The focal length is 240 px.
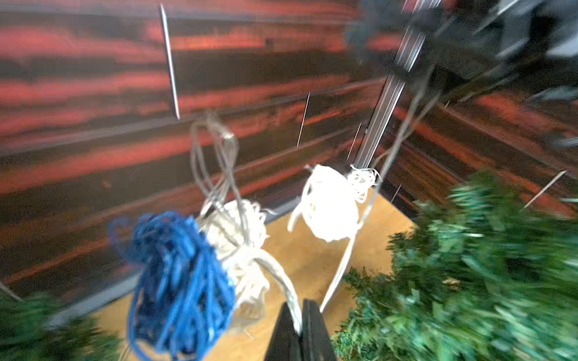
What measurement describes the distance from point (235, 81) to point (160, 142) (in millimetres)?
119

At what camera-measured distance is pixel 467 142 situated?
0.518 m

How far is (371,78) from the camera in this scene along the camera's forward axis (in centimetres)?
53.0

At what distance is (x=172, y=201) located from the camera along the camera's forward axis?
0.377m

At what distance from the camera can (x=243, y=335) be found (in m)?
0.388

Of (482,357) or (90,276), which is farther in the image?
(90,276)

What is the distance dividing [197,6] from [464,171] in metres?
0.587

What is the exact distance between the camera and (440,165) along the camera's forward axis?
1.888 feet

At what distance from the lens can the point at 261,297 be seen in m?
0.109

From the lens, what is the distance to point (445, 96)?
169mm

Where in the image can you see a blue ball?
(180,287)

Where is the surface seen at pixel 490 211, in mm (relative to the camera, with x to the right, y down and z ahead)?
(164, 23, 194)

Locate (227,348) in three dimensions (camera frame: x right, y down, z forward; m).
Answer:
(-0.092, 0.237, 0.374)

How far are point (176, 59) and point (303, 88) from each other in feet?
0.702

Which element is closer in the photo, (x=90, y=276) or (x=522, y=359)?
(x=522, y=359)

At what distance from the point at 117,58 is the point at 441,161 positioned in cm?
62.9

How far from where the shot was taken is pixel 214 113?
0.329m
